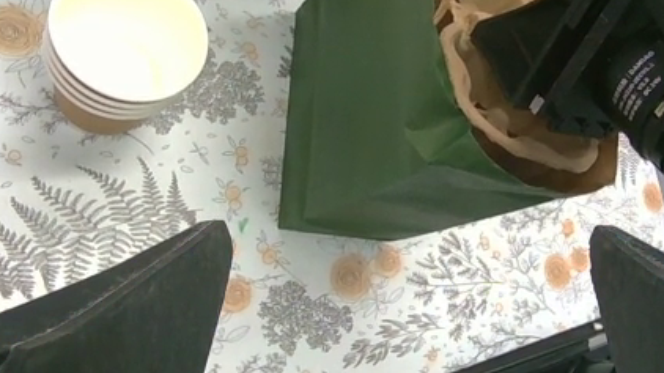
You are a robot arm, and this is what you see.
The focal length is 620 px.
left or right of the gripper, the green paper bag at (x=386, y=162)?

left

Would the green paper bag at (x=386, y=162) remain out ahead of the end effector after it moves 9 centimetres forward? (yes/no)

yes

